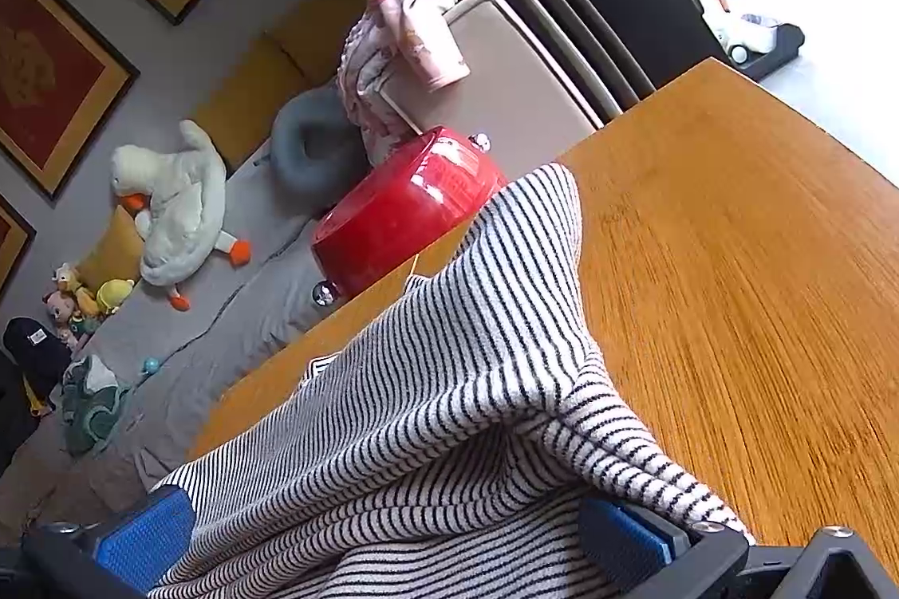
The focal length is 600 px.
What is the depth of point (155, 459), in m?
1.460
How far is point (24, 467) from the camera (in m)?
2.152
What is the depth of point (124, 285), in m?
2.020
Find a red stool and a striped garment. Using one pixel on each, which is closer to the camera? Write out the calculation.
Red stool: pixel (435, 178), depth: about 64.1 cm
Striped garment: pixel (400, 509), depth: about 17.1 cm
Depths: 17.1 < 64.1
Closer: striped garment
